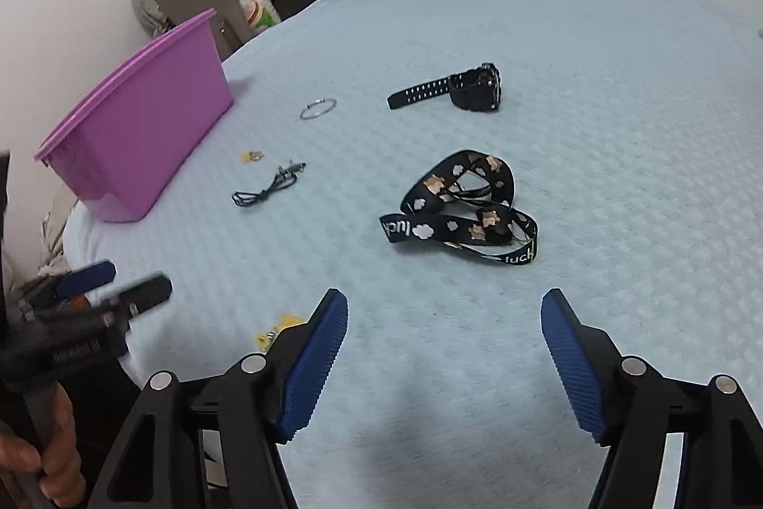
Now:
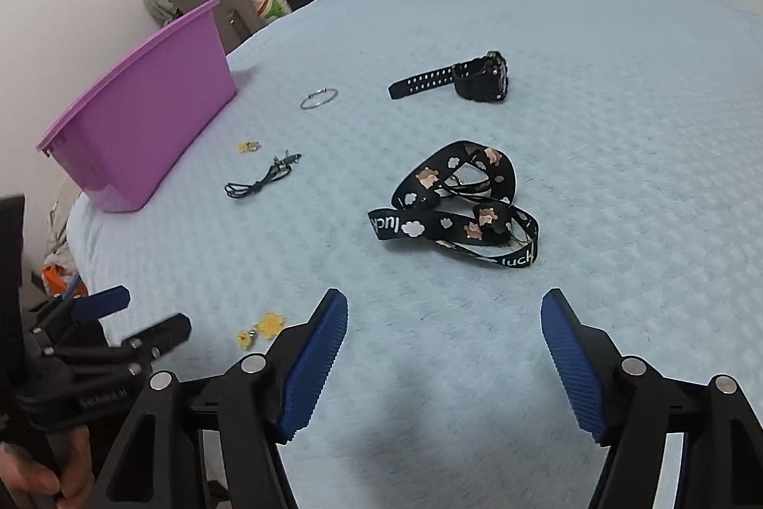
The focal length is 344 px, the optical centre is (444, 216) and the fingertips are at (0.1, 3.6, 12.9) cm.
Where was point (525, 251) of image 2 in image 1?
[526, 249]
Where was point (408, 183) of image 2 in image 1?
[417, 190]
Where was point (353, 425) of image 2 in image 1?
[376, 415]
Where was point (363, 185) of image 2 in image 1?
[369, 192]
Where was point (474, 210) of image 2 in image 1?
[477, 213]
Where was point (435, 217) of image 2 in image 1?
[442, 221]
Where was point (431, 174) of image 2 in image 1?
[438, 181]
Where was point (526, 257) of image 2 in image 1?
[527, 254]
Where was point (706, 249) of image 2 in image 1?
[690, 243]
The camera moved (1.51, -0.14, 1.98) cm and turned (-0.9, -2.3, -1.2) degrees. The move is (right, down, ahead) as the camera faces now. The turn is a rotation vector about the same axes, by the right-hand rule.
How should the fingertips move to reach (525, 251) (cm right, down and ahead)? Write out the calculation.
Same point in image 1: (526, 249)
Lens distortion: small
With the camera's turn undone = (526, 249) rotated by (0.9, 2.3, 1.2) degrees = (540, 246)
Shift in x = 540 - 525 = 15 px
Pixels from centre = 540 - 444 = 96 px
Depth = (focal length × move right - pixels from centre × move ahead) / shift = (344 × 1.51 - 96 × 1.98) / 15 = (519.44 - 190.08) / 15 = 329.36 / 15 = 22.0 cm
Right of the camera ≈ 5.3 cm
Down from the camera ≈ 2.3 cm
From the fingertips = (right, down, depth) - fingertips = (5.3, 2.3, 22.0) - (0.1, 3.6, 12.9) = (5.2, -1.3, 9.1) cm
Would closing now pinch that exact spot? no
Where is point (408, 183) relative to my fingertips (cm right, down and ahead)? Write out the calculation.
Same point in image 1: (417, 190)
Lens distortion: small
With the camera's turn undone = (417, 190) rotated by (0.9, 2.3, 1.2) degrees = (431, 184)
Shift in x = 431 - 408 = 23 px
Pixels from centre = 431 - 444 = -13 px
Depth = (focal length × move right - pixels from centre × move ahead) / shift = (344 × 1.51 - (-13) × 1.98) / 23 = (519.44 - (-25.74)) / 23 = 545.18 / 23 = 23.7 cm
Right of the camera = (x - centre x) × depth / focal length = (408 - 444) × 23.7 / 344 = -2.5 cm
Down from the camera = (y - centre y) × depth / focal length = (183 - 216) × 23.7 / 344 = -2.3 cm
From the fingertips = (right, down, depth) - fingertips = (-2.5, -2.3, 23.7) - (0.1, 3.6, 12.9) = (-2.6, -5.9, 10.8) cm
Would closing now pinch that exact spot? no
